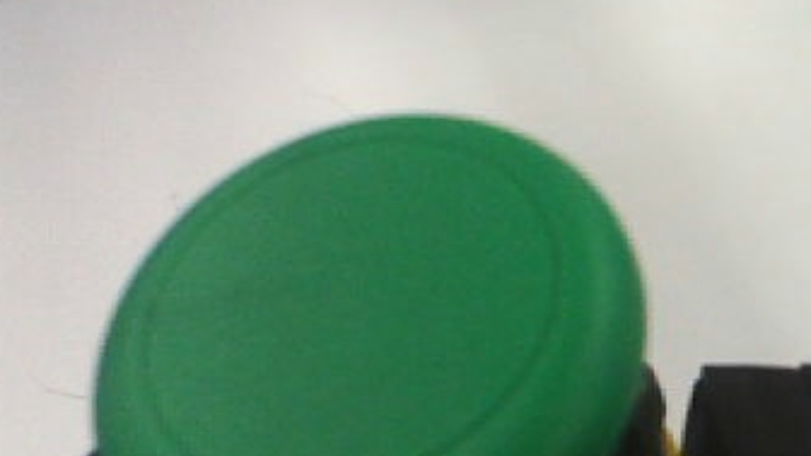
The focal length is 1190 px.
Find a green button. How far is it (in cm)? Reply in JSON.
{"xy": [370, 348], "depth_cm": 7.7}
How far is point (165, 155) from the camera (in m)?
0.439
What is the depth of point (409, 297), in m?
0.080
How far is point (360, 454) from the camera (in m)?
0.072
